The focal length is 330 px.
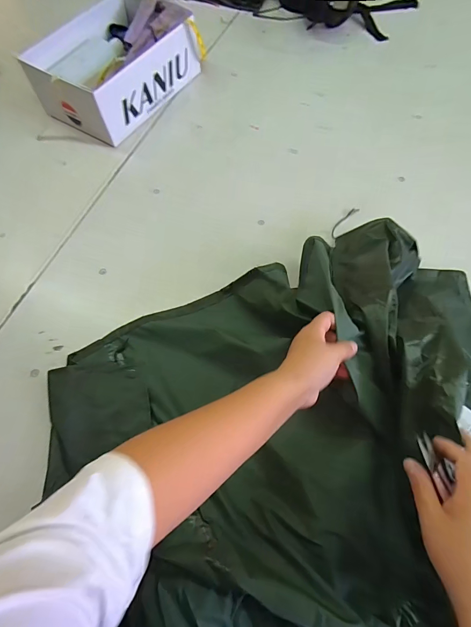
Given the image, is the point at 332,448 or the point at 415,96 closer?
the point at 332,448

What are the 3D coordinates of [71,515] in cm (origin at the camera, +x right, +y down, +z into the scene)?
(-10.9, 13.5, 21.5)

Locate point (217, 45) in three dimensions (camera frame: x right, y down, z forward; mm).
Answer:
(-50, -752, 975)

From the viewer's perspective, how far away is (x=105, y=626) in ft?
0.66

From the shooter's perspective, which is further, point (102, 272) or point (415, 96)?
point (415, 96)

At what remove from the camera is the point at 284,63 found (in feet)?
3.14

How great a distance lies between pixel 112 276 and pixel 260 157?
17.03 inches

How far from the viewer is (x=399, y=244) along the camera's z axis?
1.792 ft

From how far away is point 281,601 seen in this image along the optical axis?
0.34 m

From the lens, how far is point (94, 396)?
522 millimetres

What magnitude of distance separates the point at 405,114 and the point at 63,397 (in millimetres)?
962

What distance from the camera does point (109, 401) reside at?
526 millimetres

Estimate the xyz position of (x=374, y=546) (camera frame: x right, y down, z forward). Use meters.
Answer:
(0.180, 0.303, 0.407)

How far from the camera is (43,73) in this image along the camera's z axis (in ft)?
2.59

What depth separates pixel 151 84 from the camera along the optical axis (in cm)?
83.2

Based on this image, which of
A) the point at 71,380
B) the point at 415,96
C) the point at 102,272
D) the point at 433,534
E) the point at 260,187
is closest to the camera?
the point at 433,534

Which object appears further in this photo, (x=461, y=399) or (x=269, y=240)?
(x=269, y=240)

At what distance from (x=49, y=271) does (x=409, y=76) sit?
1016mm

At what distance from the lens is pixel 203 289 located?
64.6 centimetres

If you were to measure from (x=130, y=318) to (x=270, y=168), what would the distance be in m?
0.46

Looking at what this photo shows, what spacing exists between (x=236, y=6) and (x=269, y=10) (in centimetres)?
12.6

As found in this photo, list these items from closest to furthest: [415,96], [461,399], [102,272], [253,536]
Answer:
1. [461,399]
2. [253,536]
3. [102,272]
4. [415,96]

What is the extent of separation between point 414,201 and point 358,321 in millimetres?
440
